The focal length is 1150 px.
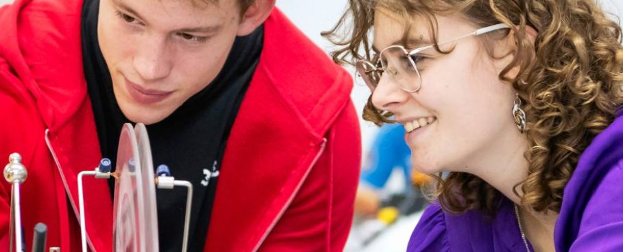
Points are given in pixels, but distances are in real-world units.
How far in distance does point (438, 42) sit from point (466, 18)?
36 mm

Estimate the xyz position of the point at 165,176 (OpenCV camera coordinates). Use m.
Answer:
(-0.12, 0.04, 0.96)

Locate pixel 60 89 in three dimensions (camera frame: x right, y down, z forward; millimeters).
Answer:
(-290, -42, 1345)

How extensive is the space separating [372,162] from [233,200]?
3.16 m

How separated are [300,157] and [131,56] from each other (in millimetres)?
257

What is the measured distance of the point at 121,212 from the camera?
1.02m

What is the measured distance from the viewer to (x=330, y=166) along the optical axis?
56.4 inches

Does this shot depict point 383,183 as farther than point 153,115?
Yes

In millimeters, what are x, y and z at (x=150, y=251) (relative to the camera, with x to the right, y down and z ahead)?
(-120, 94, 864)

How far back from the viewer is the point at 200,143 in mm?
1391

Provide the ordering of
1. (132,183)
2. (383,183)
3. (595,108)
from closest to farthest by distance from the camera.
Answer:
(132,183) < (595,108) < (383,183)

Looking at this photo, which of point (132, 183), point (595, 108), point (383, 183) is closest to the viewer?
point (132, 183)

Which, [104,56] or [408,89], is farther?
[104,56]

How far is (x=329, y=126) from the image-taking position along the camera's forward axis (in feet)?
4.64

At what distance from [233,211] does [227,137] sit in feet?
0.30

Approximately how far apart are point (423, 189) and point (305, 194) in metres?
0.15

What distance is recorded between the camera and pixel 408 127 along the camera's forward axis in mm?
1180

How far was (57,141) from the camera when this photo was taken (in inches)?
52.3

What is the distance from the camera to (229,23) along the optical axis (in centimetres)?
128

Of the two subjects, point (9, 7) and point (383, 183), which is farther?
point (383, 183)

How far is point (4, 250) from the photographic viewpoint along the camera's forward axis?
55.1 inches

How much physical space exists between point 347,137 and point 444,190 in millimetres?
193

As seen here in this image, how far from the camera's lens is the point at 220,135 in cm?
140
